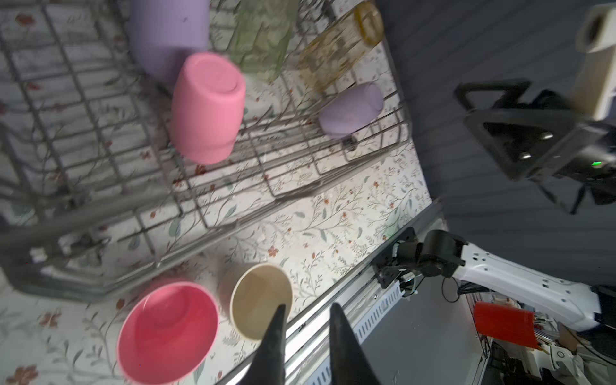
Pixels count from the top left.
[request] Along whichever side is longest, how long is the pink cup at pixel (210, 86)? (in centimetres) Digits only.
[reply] 11.9
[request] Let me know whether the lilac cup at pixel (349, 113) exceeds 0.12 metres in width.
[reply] Nope.
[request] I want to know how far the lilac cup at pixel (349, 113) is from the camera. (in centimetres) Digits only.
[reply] 37.6
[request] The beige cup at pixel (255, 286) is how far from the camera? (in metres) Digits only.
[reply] 0.317
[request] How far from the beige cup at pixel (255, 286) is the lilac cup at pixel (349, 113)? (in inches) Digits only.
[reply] 12.0
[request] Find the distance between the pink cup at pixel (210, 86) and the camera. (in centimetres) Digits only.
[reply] 20.9
